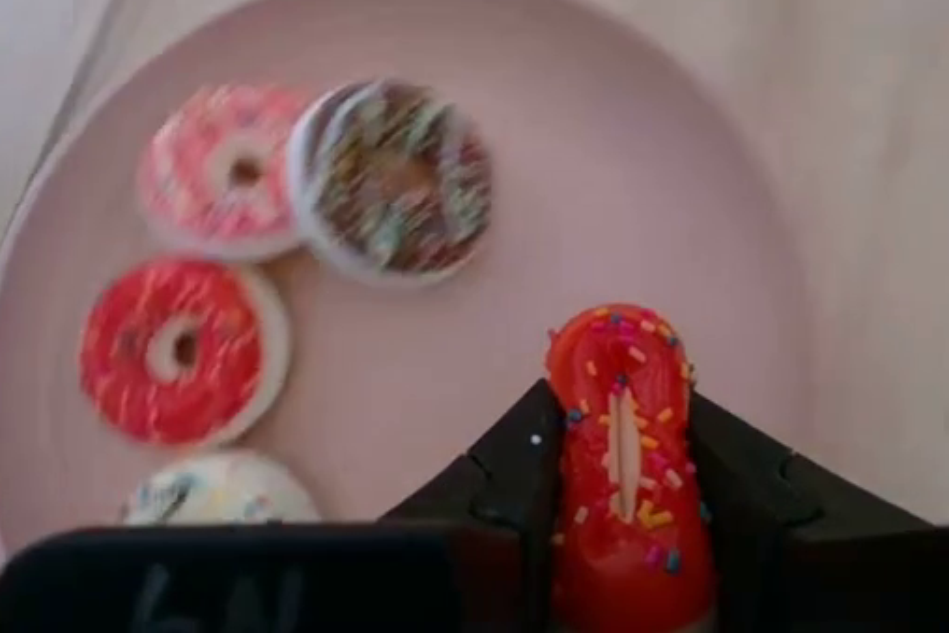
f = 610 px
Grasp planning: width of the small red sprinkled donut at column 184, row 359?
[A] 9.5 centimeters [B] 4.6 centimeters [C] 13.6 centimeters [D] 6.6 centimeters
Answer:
[B] 4.6 centimeters
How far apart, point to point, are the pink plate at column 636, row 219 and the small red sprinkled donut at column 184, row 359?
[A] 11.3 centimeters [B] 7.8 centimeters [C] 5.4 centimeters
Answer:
[A] 11.3 centimeters
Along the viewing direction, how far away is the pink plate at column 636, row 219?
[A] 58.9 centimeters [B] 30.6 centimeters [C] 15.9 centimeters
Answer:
[C] 15.9 centimeters
